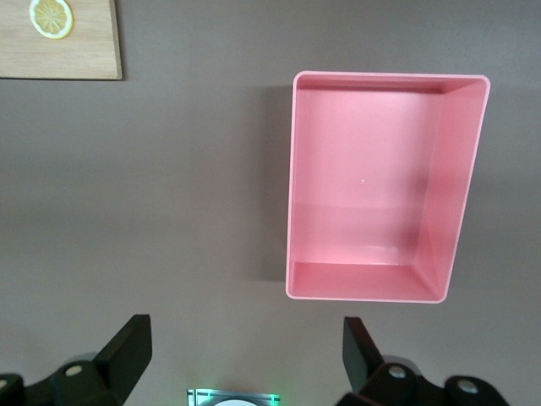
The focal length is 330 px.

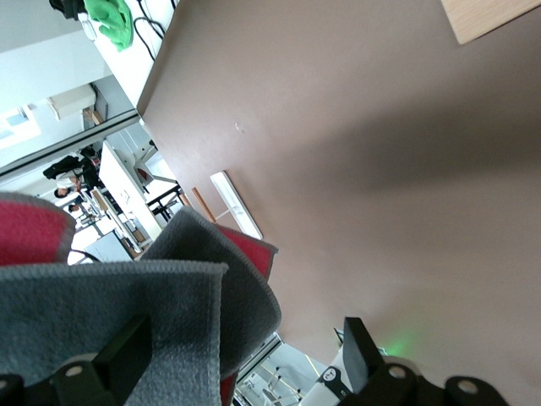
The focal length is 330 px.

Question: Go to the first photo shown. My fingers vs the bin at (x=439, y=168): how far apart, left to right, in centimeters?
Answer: right by 27.1

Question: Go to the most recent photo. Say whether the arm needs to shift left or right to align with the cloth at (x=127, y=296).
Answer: left

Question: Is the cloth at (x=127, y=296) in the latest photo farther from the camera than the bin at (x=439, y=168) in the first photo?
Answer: no

